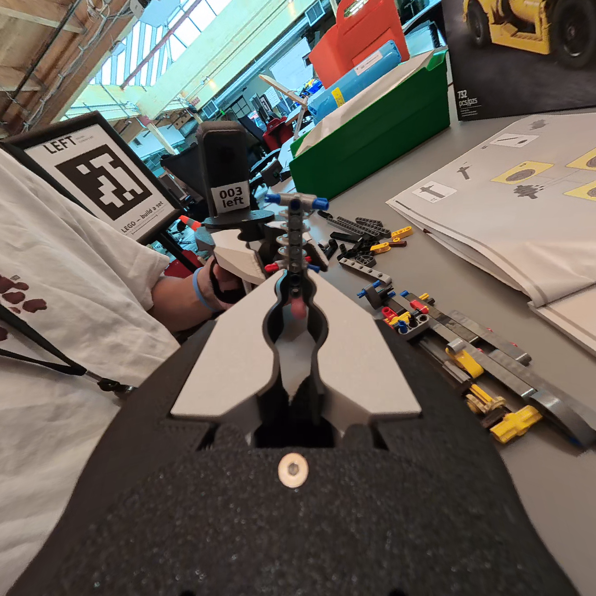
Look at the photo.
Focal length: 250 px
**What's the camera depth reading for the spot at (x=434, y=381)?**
Close to 7.2 centimeters.

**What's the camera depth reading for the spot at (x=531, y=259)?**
Close to 17.0 centimeters.

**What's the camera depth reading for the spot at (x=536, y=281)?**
Close to 16.1 centimeters.

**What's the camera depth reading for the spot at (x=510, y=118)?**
Close to 34.2 centimeters.

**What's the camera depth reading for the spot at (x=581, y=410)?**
Close to 11.8 centimeters.

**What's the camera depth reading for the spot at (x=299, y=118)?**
Close to 125.3 centimeters.

